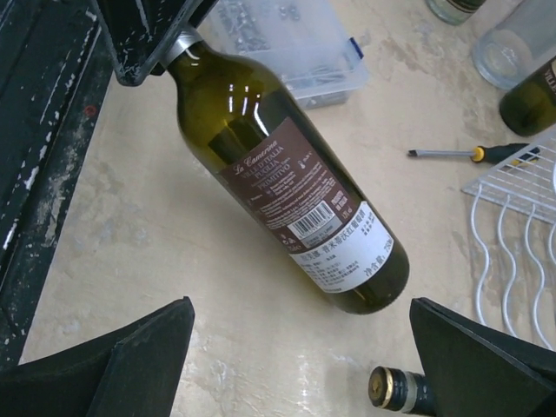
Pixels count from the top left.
Pixel (429, 44) — depth? Roughly is fine. 52 centimeters
please estimate depth for pixel (369, 304)
Roughly is fine. 28 centimeters
Do you think pixel (26, 39) or pixel (153, 359) is closer to the camera? pixel (153, 359)
farther from camera: pixel (57, 170) than pixel (444, 198)? Return a boolean. false
How far apart, point to point, are pixel (153, 359) and pixel (26, 39)? Roughly is fine. 33 centimeters
